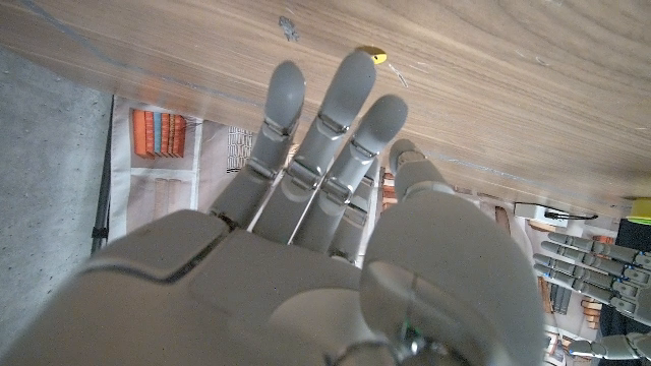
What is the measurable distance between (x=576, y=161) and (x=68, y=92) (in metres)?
0.961

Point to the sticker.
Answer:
(371, 54)

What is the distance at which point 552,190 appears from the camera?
20.04 inches

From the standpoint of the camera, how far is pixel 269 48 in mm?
210

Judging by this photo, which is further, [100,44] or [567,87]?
[100,44]

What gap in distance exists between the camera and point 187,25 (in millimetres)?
205

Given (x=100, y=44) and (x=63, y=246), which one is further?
(x=63, y=246)

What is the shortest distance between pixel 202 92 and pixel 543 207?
3.296ft

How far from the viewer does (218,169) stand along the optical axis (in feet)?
2.051

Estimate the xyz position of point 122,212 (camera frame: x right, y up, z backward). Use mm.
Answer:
(-534, -53, -583)

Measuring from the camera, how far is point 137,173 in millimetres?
585

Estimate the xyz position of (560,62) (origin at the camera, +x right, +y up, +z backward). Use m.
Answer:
(0.155, 0.080, -0.152)

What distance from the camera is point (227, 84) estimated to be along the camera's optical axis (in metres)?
0.324

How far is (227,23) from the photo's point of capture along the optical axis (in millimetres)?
189

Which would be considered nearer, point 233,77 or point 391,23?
point 391,23

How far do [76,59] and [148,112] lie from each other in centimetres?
22.8

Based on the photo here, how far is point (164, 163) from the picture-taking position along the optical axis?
0.596 m

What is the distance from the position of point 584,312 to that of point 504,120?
1059mm
